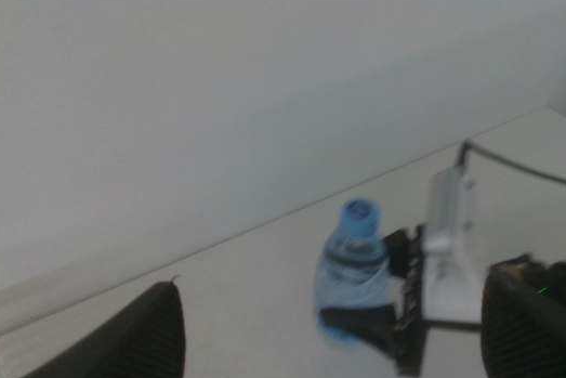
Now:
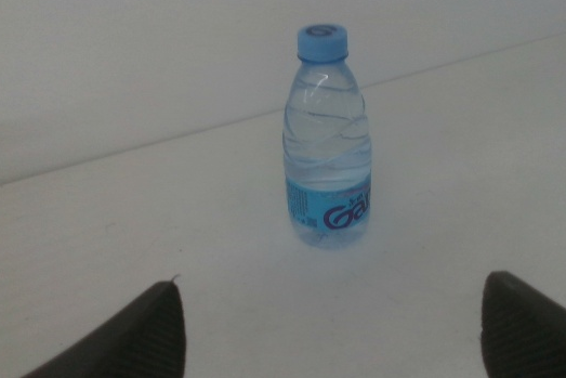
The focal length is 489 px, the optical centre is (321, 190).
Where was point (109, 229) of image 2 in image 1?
hidden
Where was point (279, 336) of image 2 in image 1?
out of view
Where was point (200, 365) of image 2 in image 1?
out of view
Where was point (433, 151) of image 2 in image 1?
hidden
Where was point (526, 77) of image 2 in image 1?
[492, 180]
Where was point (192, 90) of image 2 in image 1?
[217, 220]
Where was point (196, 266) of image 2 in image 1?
out of view
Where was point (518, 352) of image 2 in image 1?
on the gripper
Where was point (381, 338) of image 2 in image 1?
out of view
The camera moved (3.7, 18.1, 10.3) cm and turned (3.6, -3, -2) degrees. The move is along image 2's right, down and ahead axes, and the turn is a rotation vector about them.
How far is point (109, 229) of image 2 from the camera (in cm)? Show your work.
Match in image 1: hidden, so can't triangulate
Depth by eye ~ 42.2 cm
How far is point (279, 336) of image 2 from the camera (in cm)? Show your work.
Match in image 1: out of view, so can't triangulate
Depth by eye ~ 32.3 cm
